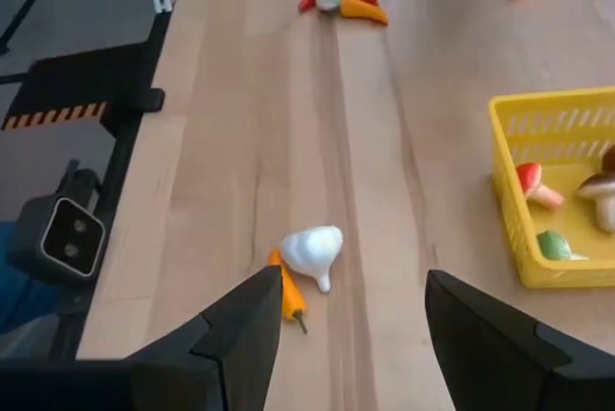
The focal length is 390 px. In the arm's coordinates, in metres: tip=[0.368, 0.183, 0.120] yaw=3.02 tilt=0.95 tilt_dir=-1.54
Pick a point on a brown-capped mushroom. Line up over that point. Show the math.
Brown-capped mushroom: at (609, 185)
Going straight down, the gripper lands at: (388, 373)
Offset right in the image ≈ 0.142 m
Offset up in the image ≈ 0.099 m
Image right, in the arm's axes = (cos(yaw), sin(yaw)) = (cos(3.02), sin(3.02)) = (-0.993, 0.121)
Image up, in the arm's axes = (-sin(yaw), cos(yaw)) = (-0.121, -0.993)
Move = offset right × image right + offset up × image up = 0.142 × (-0.993, 0.121) + 0.099 × (-0.121, -0.993) = (-0.153, -0.081) m
New position = tip + move = (0.368, 0.183) + (-0.153, -0.081) = (0.215, 0.102) m
Distance to move = √((-0.153)² + (-0.081)²) = 0.173 m
Already lined up (within 0.02 m)? 0.173 ≥ 0.02, so no
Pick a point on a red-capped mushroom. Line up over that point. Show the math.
Red-capped mushroom: at (538, 194)
Going straight down, the gripper lands at: (388, 373)
Offset right in the image ≈ 0.101 m
Offset up in the image ≈ 0.098 m
Image right, in the arm's axes = (cos(yaw), sin(yaw)) = (cos(3.02), sin(3.02)) = (-0.993, 0.121)
Image up, in the arm's axes = (-sin(yaw), cos(yaw)) = (-0.121, -0.993)
Move = offset right × image right + offset up × image up = 0.101 × (-0.993, 0.121) + 0.098 × (-0.121, -0.993) = (-0.112, -0.085) m
New position = tip + move = (0.368, 0.183) + (-0.112, -0.085) = (0.256, 0.098) m
Distance to move = √((-0.112)² + (-0.085)²) = 0.141 m
Already lined up (within 0.02 m)? 0.141 ≥ 0.02, so no
